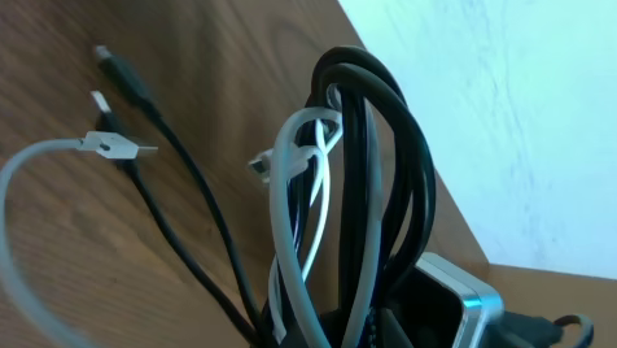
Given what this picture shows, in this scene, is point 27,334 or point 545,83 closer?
point 27,334

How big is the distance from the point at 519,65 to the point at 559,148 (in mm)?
162

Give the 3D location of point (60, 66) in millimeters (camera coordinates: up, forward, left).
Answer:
(66, 275, 152)

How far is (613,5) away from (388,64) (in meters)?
0.255

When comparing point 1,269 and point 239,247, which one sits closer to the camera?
point 1,269

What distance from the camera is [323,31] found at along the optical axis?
0.469 metres

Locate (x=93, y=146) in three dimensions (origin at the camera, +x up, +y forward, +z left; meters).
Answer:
(0.018, 0.286, 0.138)

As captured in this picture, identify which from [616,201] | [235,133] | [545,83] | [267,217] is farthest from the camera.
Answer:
[616,201]

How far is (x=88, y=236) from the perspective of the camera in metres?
0.289

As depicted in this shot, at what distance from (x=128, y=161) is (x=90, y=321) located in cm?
11.0

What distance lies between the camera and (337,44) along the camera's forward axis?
0.491m

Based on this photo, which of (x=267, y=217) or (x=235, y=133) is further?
(x=267, y=217)

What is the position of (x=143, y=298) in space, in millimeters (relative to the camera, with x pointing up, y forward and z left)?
(-91, 318, 120)

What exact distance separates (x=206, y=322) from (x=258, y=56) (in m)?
0.240

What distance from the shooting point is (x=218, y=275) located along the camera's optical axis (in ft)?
1.208

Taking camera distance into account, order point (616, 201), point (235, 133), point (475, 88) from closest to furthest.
point (235, 133) → point (475, 88) → point (616, 201)

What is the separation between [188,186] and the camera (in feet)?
1.130

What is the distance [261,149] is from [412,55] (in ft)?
0.815

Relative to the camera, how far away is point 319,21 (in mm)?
465

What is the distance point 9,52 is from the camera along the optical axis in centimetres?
25.6

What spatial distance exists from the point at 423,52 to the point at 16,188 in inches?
17.05

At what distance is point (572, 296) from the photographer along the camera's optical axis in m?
0.813

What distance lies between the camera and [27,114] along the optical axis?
0.860 feet
